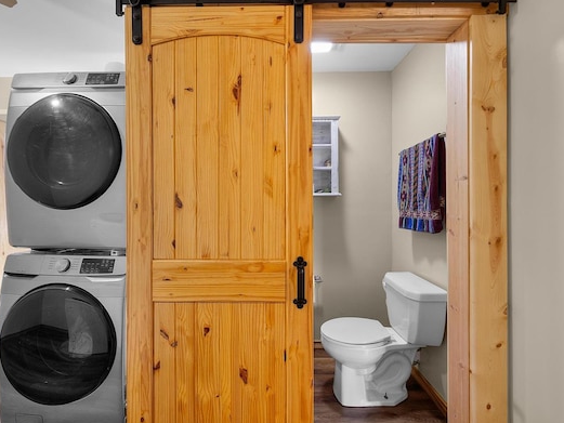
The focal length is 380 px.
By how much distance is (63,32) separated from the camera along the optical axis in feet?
8.45

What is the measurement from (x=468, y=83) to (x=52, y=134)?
198 cm

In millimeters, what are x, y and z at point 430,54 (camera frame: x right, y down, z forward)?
(944, -1000, 2473)

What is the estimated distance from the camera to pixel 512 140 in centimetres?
157

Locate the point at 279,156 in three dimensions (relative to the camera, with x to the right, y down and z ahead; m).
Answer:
(-0.01, -0.23, 1.59)

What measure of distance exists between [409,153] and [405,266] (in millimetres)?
879

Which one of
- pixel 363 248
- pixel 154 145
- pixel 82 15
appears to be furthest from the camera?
pixel 363 248

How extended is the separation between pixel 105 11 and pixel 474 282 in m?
2.48

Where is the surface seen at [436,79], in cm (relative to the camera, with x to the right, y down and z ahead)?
(95, -81, 238)

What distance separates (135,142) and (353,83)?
2.26 meters

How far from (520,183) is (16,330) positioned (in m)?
2.43

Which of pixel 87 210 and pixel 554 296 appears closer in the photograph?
pixel 554 296

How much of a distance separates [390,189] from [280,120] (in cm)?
193

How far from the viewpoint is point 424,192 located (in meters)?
2.35

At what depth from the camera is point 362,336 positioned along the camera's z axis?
232 cm

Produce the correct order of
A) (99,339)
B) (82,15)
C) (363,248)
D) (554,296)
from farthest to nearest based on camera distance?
(363,248), (82,15), (99,339), (554,296)

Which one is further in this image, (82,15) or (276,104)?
(82,15)

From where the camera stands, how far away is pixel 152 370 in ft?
5.12

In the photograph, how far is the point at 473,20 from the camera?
1593 millimetres

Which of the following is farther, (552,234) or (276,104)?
(276,104)

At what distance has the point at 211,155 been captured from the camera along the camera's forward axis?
1.58 m

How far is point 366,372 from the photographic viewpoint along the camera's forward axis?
7.69 ft

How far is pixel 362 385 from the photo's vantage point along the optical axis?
236 cm
